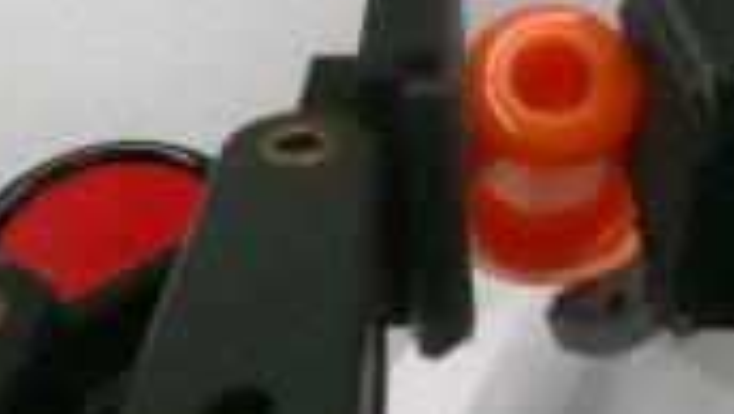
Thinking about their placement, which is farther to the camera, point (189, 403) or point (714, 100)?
point (714, 100)

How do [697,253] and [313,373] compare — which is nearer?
[313,373]

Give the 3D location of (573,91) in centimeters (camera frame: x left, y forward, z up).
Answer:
(-2.3, 10.0, 1.3)

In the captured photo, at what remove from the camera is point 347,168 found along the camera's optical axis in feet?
0.24

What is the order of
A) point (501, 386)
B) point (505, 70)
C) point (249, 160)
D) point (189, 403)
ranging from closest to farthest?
1. point (189, 403)
2. point (249, 160)
3. point (505, 70)
4. point (501, 386)

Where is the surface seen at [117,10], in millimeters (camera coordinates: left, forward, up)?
(72, 274, 58)

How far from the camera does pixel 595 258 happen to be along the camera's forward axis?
104 mm

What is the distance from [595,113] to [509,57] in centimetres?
1.1

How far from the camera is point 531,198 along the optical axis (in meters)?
0.10

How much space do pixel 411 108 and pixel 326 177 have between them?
0.037ft

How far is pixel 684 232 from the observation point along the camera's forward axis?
0.08 meters

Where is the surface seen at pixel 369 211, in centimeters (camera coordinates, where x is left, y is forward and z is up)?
(0.0, 6.9, 0.0)

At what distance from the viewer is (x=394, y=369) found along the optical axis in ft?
0.72

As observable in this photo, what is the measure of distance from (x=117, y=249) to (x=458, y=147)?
0.15 m

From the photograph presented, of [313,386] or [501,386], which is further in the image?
[501,386]

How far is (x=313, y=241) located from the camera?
66 mm

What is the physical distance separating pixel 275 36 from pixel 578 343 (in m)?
0.15

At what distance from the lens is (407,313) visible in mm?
88

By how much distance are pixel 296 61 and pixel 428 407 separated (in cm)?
11.0

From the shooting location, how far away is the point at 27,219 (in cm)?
21.7

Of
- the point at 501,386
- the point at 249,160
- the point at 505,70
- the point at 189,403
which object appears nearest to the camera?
the point at 189,403

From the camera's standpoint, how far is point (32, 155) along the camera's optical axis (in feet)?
0.79

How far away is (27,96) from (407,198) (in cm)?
19.4
